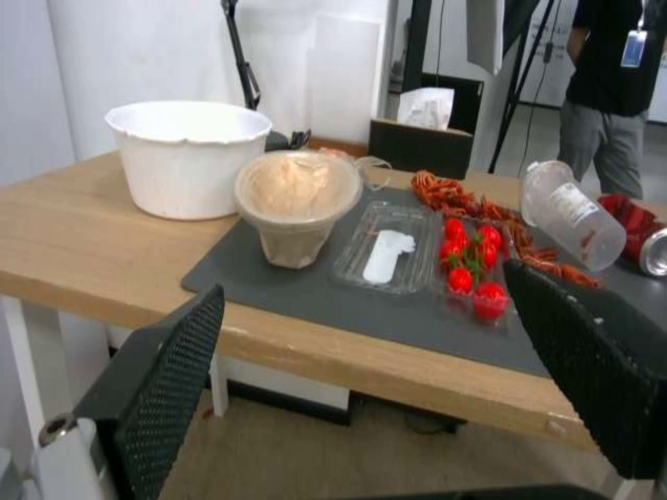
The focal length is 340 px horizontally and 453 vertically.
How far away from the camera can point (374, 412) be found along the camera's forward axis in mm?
1294

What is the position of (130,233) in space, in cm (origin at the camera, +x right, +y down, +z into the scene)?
(-26.5, -2.0, 43.9)

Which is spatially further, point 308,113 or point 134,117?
point 308,113

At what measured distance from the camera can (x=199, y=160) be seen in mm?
439

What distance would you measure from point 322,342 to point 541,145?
9.140 ft

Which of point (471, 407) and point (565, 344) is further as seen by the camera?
point (471, 407)

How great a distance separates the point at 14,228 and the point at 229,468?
0.848 metres

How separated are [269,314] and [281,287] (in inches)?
1.67

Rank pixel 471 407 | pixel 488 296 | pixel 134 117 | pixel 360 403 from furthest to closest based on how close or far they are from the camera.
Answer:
pixel 360 403 → pixel 134 117 → pixel 488 296 → pixel 471 407

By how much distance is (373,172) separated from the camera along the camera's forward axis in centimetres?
75.5

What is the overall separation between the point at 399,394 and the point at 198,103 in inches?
20.52

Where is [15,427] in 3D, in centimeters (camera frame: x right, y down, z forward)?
(-97.4, 39.9, 102.6)

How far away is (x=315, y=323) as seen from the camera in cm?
33.4

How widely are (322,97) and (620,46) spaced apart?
1.672m

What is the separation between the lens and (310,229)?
34.3 cm

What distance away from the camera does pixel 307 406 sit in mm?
1240

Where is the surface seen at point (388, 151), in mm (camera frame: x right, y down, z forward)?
(127, -176, 781)

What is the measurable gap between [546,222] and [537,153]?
2.393 meters

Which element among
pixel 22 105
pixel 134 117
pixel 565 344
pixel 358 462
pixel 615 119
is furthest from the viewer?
pixel 615 119

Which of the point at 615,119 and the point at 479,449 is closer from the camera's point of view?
the point at 479,449

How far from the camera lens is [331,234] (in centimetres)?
48.5

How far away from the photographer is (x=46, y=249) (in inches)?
15.41

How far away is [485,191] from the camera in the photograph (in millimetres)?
739
